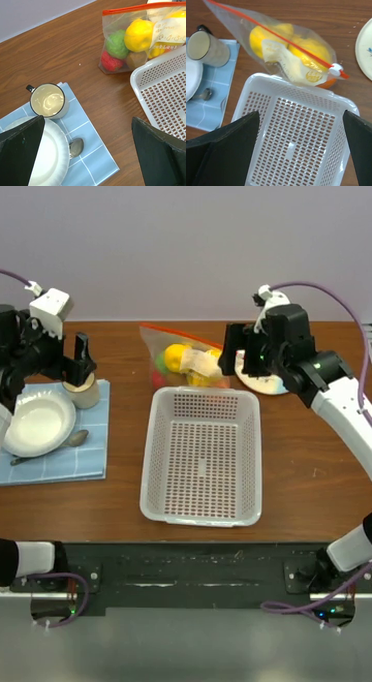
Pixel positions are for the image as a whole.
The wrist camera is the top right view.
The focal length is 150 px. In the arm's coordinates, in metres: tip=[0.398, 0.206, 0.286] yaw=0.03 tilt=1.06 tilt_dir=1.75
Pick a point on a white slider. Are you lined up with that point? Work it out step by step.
White slider: pixel (335, 70)
Spot straight below the gripper: (327, 118)
Offset right in the image ~ 0.035 m
Offset up in the image ~ 0.056 m
Image right, in the arm's axes = (cos(yaw), sin(yaw)) = (cos(0.03), sin(0.03)) = (1.000, 0.030)
Image up, in the arm's axes = (-sin(yaw), cos(yaw)) = (-0.030, 1.000)
Move = offset right * image right + offset up * image up = 0.035 * (1.000, 0.030) + 0.056 * (-0.030, 1.000) = (0.033, 0.057) m
Goal = tip + move = (0.398, 0.206) + (0.033, 0.057) = (0.431, 0.263) m
Length of the move = sqrt(0.033**2 + 0.057**2) = 0.066 m
Lined up (within 0.02 m)? 0.066 >= 0.02, so no
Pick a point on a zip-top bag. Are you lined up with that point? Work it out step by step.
Zip-top bag: pixel (287, 50)
Spot straight below the gripper: (327, 118)
Offset right in the image ~ -0.039 m
Offset up in the image ~ 0.101 m
Image right, in the arm's axes = (cos(yaw), sin(yaw)) = (cos(0.03), sin(0.03)) = (1.000, 0.030)
Image up, in the arm's axes = (-sin(yaw), cos(yaw)) = (-0.030, 1.000)
Move = offset right * image right + offset up * image up = -0.039 * (1.000, 0.030) + 0.101 * (-0.030, 1.000) = (-0.042, 0.100) m
Goal = tip + move = (0.398, 0.206) + (-0.042, 0.100) = (0.356, 0.306) m
Length of the move = sqrt((-0.042)**2 + 0.100**2) = 0.108 m
Lined up (within 0.02 m)? 0.108 >= 0.02, so no
